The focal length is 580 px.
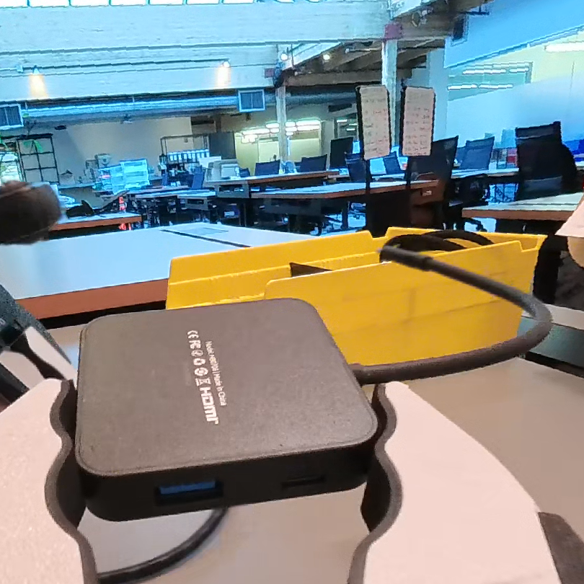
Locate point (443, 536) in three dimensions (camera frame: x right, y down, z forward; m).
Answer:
(0.022, 0.036, 0.082)

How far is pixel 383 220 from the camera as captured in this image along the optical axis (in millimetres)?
3837

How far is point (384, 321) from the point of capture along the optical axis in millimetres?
495

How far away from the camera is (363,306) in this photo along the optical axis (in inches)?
18.86

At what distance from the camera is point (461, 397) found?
0.46 m

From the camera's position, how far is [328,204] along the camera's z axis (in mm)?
3928

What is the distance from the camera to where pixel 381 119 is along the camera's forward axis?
10.380 ft

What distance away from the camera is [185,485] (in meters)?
0.10

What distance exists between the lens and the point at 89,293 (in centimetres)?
81.6

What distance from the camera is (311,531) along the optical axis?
11.20 inches

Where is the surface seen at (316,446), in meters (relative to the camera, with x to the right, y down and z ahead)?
(0.005, 0.030, 0.108)
